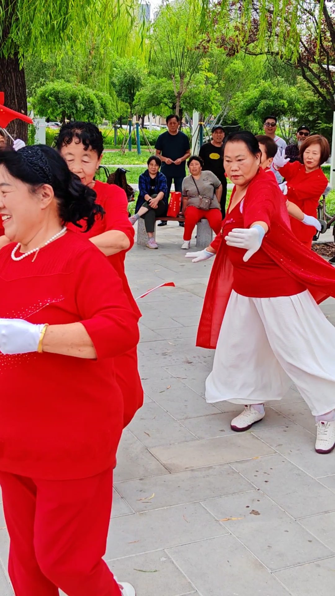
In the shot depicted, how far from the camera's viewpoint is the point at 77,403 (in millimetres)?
1961

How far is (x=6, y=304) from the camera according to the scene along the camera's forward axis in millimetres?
1955

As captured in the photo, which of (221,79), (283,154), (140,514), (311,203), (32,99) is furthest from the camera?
(221,79)

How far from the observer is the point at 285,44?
28.7ft

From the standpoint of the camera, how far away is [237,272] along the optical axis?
406 centimetres

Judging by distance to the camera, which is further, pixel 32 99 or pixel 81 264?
pixel 32 99

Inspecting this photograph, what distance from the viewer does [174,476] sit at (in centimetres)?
363

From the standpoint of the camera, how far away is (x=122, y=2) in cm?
832

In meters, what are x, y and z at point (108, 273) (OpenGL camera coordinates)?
(-0.17, 0.07, -1.93)

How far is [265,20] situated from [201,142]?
16.5 meters

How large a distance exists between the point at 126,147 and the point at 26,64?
9.15 meters

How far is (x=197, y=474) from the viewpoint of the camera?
365 centimetres

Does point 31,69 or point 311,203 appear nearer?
point 311,203

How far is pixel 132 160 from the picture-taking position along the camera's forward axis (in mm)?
30172

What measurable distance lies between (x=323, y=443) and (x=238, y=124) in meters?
31.7

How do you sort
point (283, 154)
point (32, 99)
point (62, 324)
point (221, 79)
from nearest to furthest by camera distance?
point (62, 324) → point (283, 154) → point (32, 99) → point (221, 79)

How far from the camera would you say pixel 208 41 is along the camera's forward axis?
48.5ft

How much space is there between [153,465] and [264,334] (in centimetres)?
104

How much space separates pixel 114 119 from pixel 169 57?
30.3 ft

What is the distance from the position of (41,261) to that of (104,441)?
0.55 meters

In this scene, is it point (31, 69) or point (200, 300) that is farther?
point (31, 69)

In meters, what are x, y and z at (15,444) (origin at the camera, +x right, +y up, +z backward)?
(-0.43, -0.42, -1.96)

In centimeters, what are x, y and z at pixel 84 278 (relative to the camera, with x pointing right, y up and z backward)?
(-23, 5, -190)
